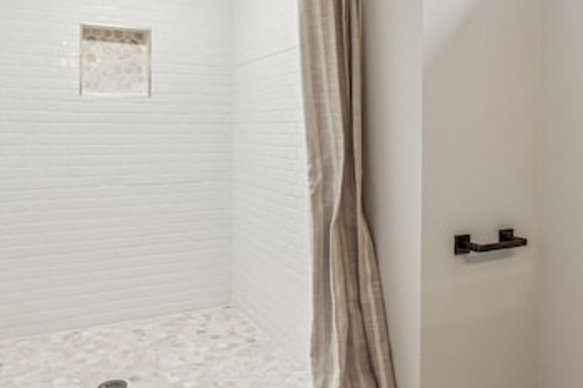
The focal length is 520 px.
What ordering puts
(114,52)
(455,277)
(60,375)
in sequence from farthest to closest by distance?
1. (114,52)
2. (60,375)
3. (455,277)

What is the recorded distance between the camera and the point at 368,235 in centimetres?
190

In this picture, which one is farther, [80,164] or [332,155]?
[80,164]

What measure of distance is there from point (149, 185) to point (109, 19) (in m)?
1.00

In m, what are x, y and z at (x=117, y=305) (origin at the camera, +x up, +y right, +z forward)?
(-0.64, -1.02, 3.17)

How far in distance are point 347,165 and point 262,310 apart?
4.78 feet

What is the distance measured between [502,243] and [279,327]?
1.41m

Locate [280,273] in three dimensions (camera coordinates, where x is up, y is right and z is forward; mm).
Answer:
(-413, -57, 2829)

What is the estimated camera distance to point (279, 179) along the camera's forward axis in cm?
278

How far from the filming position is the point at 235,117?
3.28 meters

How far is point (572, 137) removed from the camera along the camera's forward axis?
1843 millimetres

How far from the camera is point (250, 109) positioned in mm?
3073

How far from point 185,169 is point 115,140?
1.47 ft

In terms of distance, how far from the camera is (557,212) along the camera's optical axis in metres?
1.93

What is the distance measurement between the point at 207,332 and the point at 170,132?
1.19 metres

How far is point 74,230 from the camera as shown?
3.02 m

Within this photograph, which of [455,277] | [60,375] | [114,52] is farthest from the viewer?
[114,52]

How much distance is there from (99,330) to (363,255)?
188 centimetres

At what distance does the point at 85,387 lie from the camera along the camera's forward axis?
96.5 inches

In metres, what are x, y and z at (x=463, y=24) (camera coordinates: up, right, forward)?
(0.58, 0.59, 1.73)

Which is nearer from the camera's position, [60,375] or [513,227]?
[513,227]

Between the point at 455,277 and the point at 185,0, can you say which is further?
the point at 185,0

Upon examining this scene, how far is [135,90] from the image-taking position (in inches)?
123
